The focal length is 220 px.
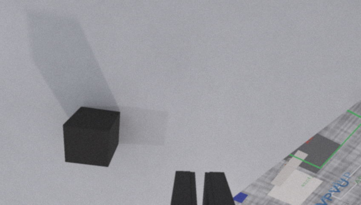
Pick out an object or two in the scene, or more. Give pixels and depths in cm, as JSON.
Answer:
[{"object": "cube", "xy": [91, 137], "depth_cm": 19.7}]

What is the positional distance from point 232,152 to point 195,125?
0.057 meters

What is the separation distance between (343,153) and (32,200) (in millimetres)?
392

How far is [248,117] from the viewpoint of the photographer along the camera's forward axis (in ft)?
0.776

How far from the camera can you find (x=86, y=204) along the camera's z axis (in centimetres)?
28.5

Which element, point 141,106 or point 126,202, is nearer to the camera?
point 141,106

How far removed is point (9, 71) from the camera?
0.215 m

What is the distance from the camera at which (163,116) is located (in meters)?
0.235

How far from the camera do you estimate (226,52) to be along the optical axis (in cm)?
20.9

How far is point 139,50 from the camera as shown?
0.681 feet

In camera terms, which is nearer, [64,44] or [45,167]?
[64,44]

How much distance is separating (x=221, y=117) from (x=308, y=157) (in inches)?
4.73

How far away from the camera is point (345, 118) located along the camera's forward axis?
0.782ft

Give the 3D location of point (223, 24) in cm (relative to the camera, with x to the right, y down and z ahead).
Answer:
(3.9, -7.2, 19.9)

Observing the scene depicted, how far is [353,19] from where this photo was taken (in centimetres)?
19.8

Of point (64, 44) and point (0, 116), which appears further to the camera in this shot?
point (0, 116)

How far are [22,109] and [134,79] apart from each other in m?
0.126

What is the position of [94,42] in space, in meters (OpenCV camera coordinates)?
(-0.080, -0.056, 0.204)
